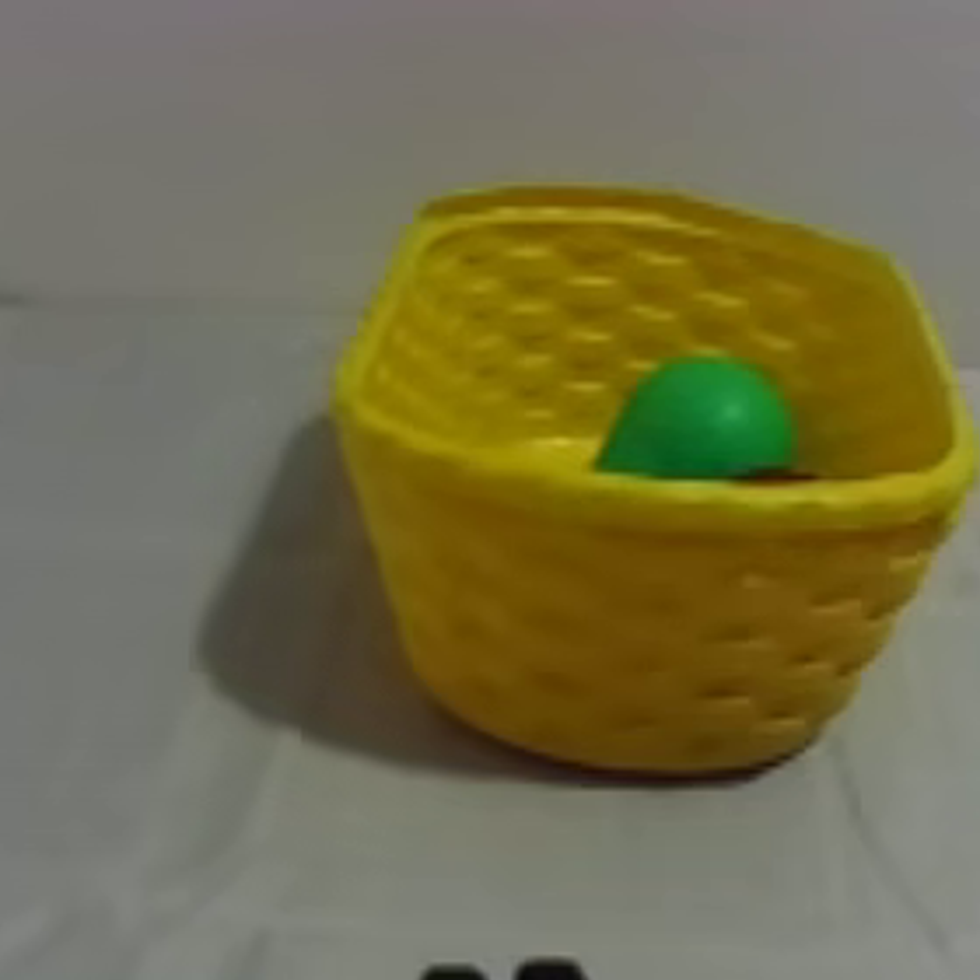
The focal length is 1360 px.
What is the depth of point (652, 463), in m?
0.482
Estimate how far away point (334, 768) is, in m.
0.410
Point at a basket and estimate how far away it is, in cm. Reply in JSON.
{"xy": [645, 617], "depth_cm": 35.4}
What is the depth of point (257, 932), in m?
0.357
